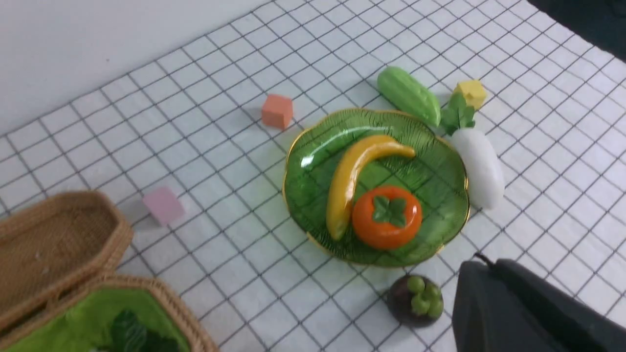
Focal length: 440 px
Query: Which side of centre, right or left, is the only one the radish is absent from?
Result: left
Query: Is this statement true or false: the gourd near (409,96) is larger than the plate near (429,174) in real life?
Result: false
Query: If a slot were cut just big enough for the gourd to pass through lying flat, could the plate near (429,174) also pass through it?
Result: no
